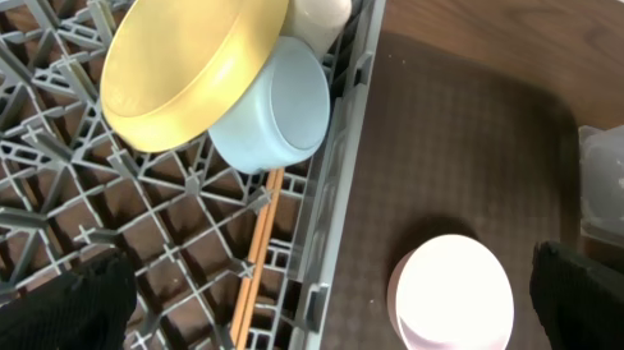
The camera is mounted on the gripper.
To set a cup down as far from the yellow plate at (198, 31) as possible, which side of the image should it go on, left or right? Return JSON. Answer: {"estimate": "right"}
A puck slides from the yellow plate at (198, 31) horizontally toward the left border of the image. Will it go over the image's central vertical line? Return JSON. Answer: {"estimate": "no"}
